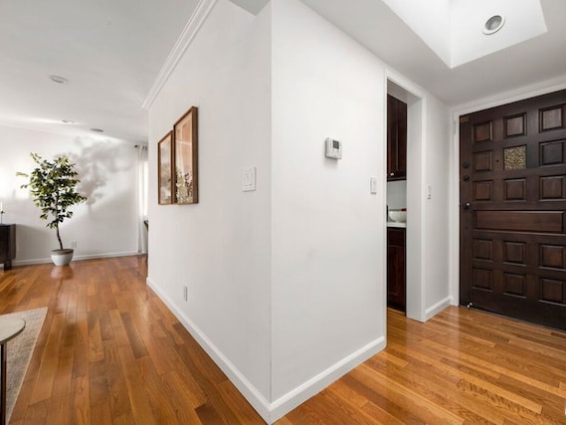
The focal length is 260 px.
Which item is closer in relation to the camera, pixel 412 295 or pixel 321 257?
pixel 321 257

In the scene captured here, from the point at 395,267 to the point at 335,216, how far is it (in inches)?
55.5

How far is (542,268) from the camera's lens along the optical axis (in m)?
2.21

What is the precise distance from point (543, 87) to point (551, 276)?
165 cm

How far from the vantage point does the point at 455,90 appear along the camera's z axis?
2.41 m

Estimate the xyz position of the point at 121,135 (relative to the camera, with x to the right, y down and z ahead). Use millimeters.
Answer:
(-3207, -1534, 5447)

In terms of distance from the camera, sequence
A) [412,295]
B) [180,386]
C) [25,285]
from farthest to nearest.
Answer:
[25,285], [412,295], [180,386]

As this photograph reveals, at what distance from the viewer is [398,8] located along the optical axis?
149 cm

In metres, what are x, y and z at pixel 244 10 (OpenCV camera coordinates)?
(-0.21, -1.11, 1.46)

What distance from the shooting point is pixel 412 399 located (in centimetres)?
141

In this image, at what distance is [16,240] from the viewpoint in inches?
191

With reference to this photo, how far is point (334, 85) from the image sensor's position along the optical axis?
1578mm

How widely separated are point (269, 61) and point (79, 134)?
570cm

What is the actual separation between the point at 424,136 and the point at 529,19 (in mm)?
969

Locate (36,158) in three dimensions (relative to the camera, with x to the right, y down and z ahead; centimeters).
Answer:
(-439, -96, 494)

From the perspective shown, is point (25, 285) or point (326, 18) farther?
point (25, 285)

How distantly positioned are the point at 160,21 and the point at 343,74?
59.7 inches

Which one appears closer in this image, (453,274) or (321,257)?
(321,257)

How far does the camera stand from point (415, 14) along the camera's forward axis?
5.34 feet

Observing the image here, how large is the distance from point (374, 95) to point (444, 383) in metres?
1.91

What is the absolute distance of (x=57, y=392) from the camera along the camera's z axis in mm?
1533

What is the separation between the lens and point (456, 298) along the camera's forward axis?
275 centimetres

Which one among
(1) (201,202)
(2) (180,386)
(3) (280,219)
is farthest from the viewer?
(1) (201,202)
